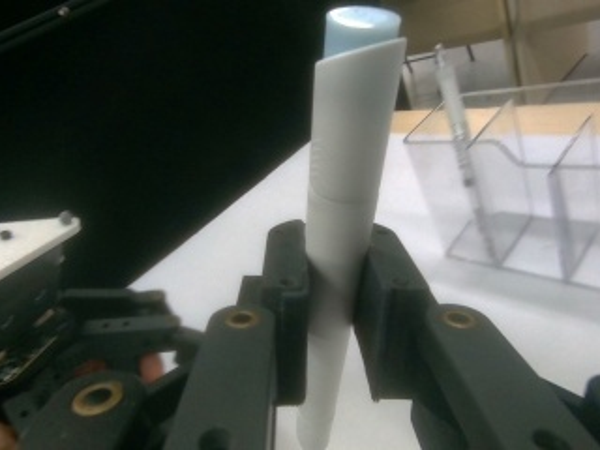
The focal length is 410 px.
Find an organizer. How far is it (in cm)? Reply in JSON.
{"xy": [559, 203], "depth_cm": 20.9}
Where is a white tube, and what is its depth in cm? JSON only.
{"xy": [357, 75], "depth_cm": 6.2}
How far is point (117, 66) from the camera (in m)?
1.067
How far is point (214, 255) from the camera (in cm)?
46.9
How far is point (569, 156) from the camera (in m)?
0.222
